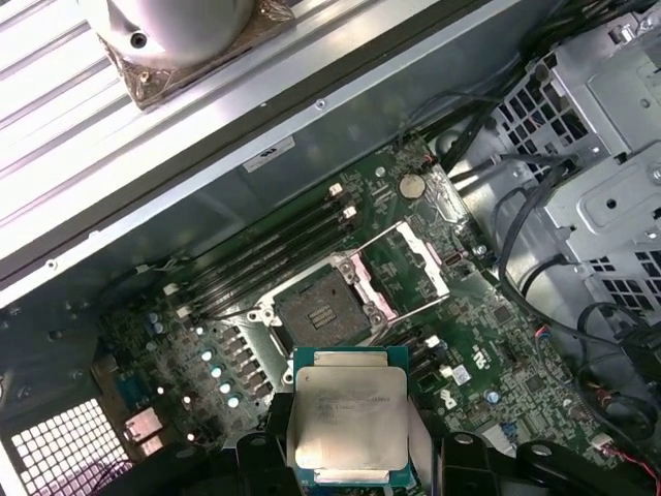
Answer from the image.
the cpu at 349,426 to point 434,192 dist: 22.1 cm
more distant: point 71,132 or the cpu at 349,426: point 71,132
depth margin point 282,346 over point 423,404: 17.2 cm
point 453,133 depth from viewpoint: 34.6 cm
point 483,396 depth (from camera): 31.6 cm
